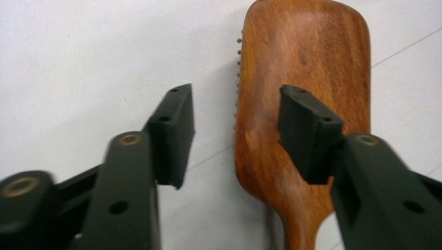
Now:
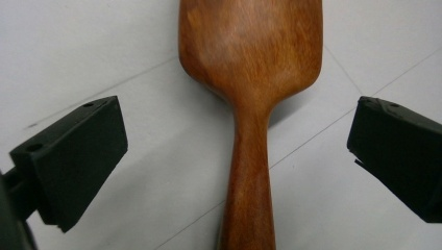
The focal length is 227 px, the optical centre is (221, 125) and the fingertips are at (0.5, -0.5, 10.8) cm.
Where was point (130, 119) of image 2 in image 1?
[184, 214]
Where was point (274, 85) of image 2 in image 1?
[325, 207]
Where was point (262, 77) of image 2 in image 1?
[314, 200]
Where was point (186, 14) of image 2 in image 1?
[244, 133]
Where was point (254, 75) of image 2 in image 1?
[307, 198]
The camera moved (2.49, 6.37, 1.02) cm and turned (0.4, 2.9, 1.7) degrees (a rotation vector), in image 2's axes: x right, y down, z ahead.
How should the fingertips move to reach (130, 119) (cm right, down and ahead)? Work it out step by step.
Same point in image 1: (184, 214)
Lens distortion: small
Corrected for the turn = (184, 214) rotated by (-0.4, -2.9, -1.7) degrees = (175, 218)
Shift in y = 218 - 119 = 99 px
Pixels from centre = 218 - 125 = 93 px
Depth = (focal length * move down - pixels from centre * move ahead) / shift = (227 * 6.37 - 93 * 1.02) / 99 = (1445.99 - 94.86) / 99 = 1351.13 / 99 = 13.6 cm
Right of the camera = (x - centre x) * depth / focal length = (130 - 221) * 13.6 / 227 = -5.5 cm
Down from the camera = (y - centre y) * depth / focal length = (119 - 125) * 13.6 / 227 = -0.4 cm
Offset = (right, down, depth) - fingertips = (-5.5, -0.4, 13.6) - (0.5, -0.5, 10.8) = (-6.0, 0.1, 2.8) cm
If I closed now, would that point be between the fingertips? no
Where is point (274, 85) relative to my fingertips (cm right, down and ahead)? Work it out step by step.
Same point in image 1: (325, 207)
Lens distortion: small
Corrected for the turn = (325, 207) rotated by (-0.4, -2.9, -1.7) degrees = (314, 204)
Shift in y = 204 - 85 = 119 px
Pixels from centre = 204 - 125 = 79 px
Depth = (focal length * move down - pixels from centre * move ahead) / shift = (227 * 6.37 - 79 * 1.02) / 119 = (1445.99 - 80.58) / 119 = 1365.41 / 119 = 11.5 cm
Right of the camera = (x - centre x) * depth / focal length = (274 - 221) * 11.5 / 227 = 2.7 cm
Down from the camera = (y - centre y) * depth / focal length = (85 - 125) * 11.5 / 227 = -2.0 cm
Offset = (right, down, depth) - fingertips = (2.7, -2.0, 11.5) - (0.5, -0.5, 10.8) = (2.2, -1.5, 0.7) cm
If I closed now, would that point be between the fingertips? maybe
